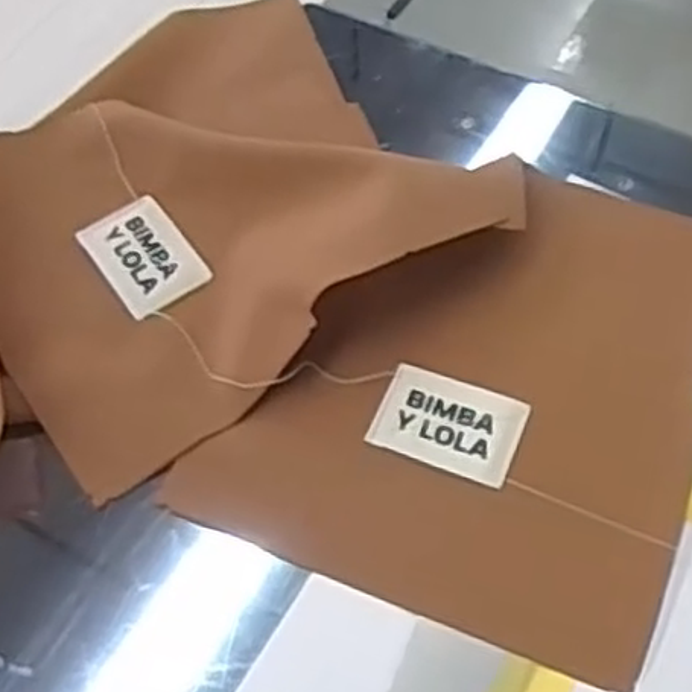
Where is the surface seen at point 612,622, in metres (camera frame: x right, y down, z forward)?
(0.098, 0.102, 0.383)

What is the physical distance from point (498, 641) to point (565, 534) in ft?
0.164

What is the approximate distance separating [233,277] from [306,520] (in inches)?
4.66

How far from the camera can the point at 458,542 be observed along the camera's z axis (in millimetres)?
399

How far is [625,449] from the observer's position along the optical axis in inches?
16.35

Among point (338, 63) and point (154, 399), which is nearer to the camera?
point (154, 399)

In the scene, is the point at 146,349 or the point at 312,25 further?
the point at 312,25

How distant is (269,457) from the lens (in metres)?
0.418

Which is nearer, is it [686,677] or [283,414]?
[686,677]

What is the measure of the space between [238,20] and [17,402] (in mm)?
259

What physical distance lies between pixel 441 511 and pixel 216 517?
0.089 meters

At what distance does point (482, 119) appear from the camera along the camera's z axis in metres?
0.519

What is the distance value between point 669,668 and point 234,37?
0.380 metres

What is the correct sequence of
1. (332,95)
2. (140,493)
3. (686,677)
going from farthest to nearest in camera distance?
(332,95) > (140,493) > (686,677)

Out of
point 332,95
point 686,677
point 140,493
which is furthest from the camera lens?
point 332,95

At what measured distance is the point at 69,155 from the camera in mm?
483

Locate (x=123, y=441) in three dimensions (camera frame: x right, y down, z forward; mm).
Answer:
(-91, 39, 418)

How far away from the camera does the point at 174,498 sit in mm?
409

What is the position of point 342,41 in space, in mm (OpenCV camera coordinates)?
(-2, -167, 552)

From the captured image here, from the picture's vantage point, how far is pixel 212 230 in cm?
46.9

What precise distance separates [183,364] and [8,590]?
0.114 m

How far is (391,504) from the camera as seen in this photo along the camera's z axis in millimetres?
406

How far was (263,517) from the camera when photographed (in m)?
0.402
